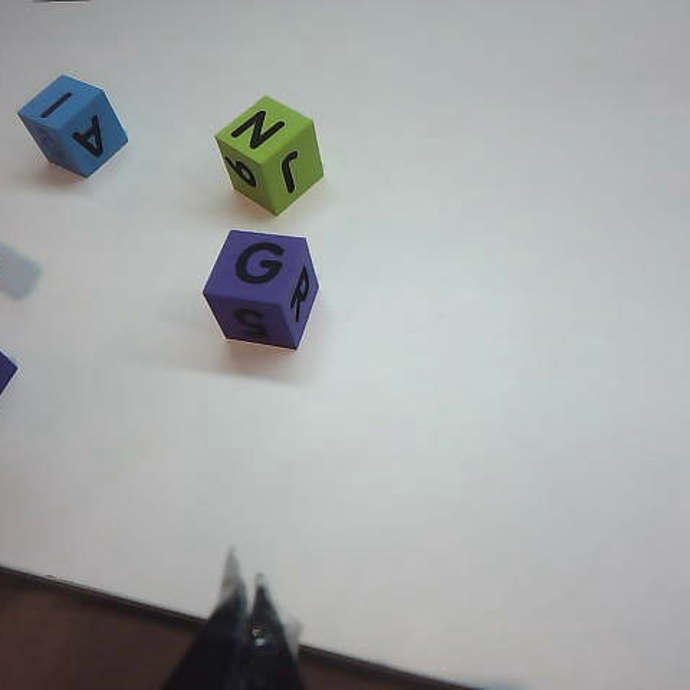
### After going 660 mm forward, am I still short of the purple block near (260,291)? Yes or no?
No

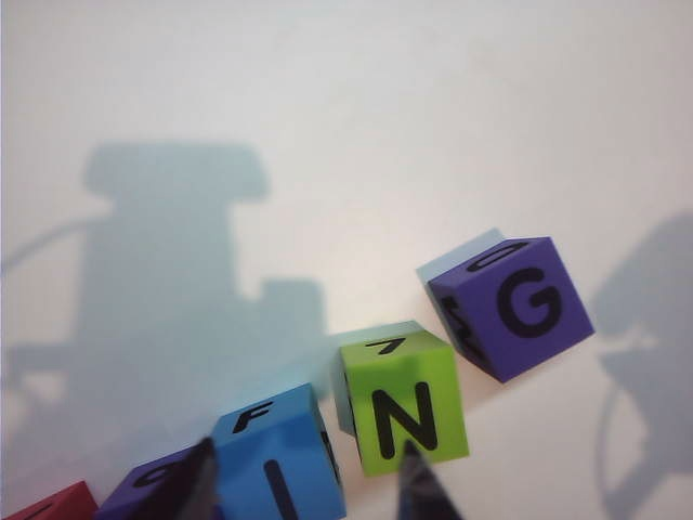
### After going 100 mm forward, am I still short of the blue block near (277,468)? Yes or no?
No

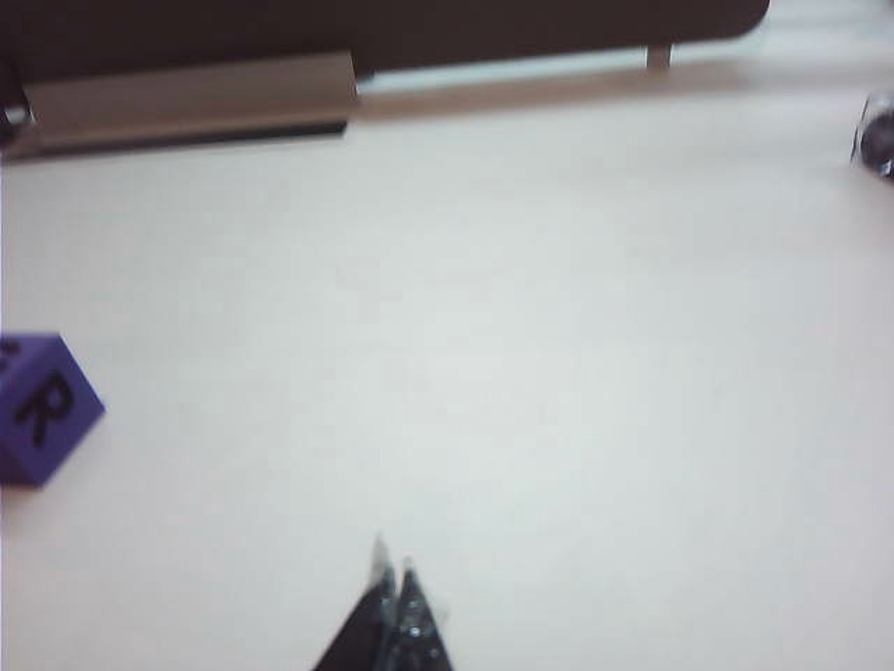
### After going 66 mm forward, am I still short of the purple block? Yes or no?
Yes

